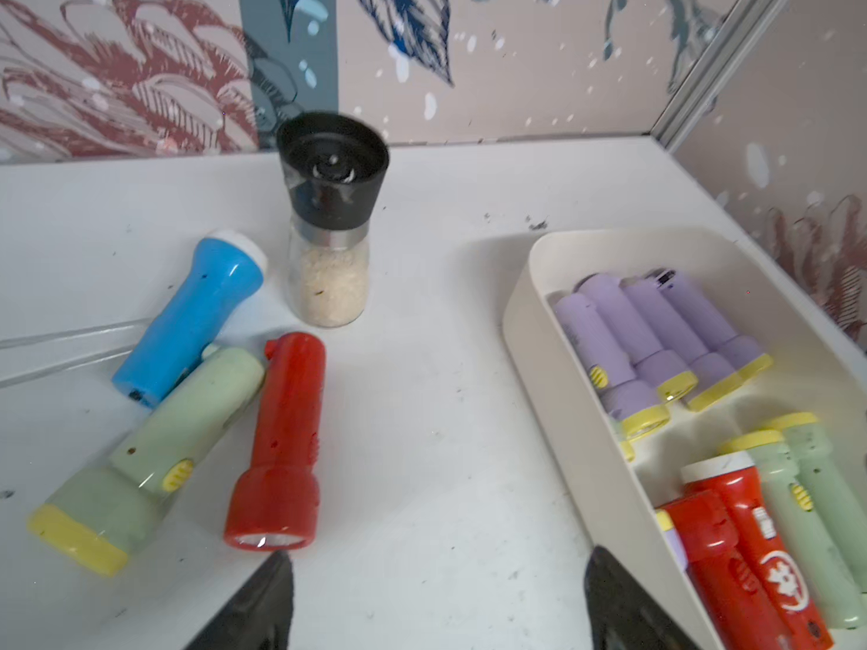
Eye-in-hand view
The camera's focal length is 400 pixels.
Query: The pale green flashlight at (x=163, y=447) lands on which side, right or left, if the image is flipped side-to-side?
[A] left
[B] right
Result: [B] right
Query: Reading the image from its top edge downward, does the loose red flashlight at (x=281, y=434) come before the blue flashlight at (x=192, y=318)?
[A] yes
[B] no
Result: [B] no
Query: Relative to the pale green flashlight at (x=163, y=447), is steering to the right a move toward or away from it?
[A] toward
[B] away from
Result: [B] away from
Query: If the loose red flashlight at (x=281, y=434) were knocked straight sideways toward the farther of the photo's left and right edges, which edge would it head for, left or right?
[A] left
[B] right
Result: [B] right
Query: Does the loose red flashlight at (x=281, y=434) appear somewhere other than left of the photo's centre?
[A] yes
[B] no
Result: [B] no
